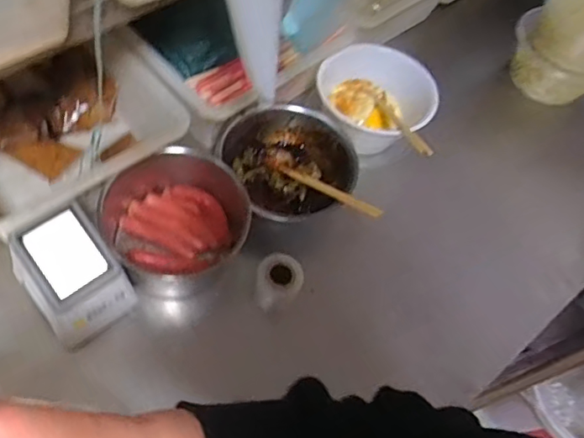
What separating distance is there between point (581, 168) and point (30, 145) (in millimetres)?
1015

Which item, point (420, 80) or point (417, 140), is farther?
point (420, 80)

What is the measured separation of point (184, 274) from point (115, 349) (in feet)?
0.396

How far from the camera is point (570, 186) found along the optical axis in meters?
1.172

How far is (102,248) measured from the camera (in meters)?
0.561

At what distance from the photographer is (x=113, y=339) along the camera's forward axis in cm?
61.0

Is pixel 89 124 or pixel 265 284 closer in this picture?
pixel 265 284

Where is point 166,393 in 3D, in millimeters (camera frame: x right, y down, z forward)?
(-145, 199, 593)

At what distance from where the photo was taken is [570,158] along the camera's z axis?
3.760 ft

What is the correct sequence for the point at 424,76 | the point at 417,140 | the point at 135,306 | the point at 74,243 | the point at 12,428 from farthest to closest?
1. the point at 424,76
2. the point at 417,140
3. the point at 135,306
4. the point at 74,243
5. the point at 12,428

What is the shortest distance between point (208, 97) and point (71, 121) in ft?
0.655

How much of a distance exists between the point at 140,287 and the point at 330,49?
431 mm

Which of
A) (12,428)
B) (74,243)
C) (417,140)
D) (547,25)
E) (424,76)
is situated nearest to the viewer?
(12,428)

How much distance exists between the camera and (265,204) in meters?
0.764

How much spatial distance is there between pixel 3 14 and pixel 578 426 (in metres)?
1.256

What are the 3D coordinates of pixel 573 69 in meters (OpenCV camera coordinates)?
(0.410, -0.225, 0.891)

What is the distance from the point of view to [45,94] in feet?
2.397

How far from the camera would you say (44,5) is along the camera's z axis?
37.9 cm

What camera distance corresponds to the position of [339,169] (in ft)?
2.488

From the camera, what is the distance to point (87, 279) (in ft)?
1.796

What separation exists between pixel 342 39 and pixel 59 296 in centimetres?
53.0

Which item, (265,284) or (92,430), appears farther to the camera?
(265,284)

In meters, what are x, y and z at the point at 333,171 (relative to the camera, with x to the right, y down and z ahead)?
(0.050, -0.065, 0.764)
